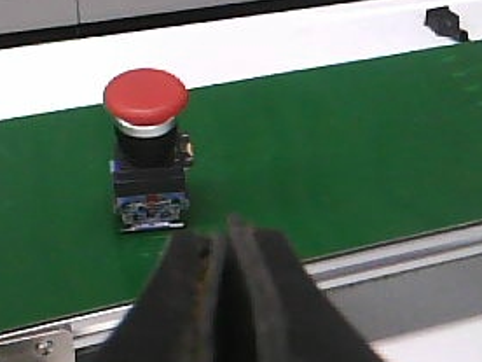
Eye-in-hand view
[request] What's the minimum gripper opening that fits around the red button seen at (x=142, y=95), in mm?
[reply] 37 mm.
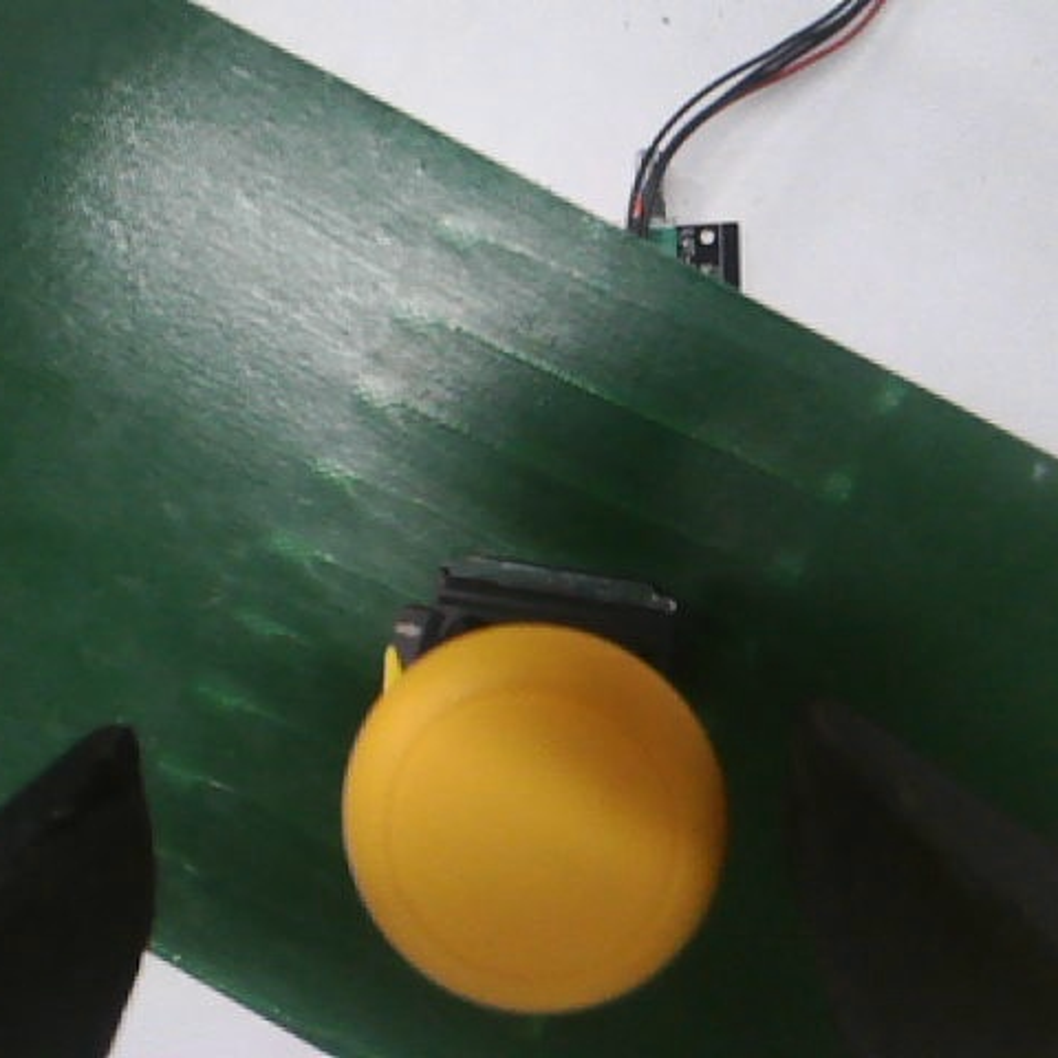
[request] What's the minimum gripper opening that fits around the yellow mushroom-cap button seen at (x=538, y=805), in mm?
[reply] 39 mm.
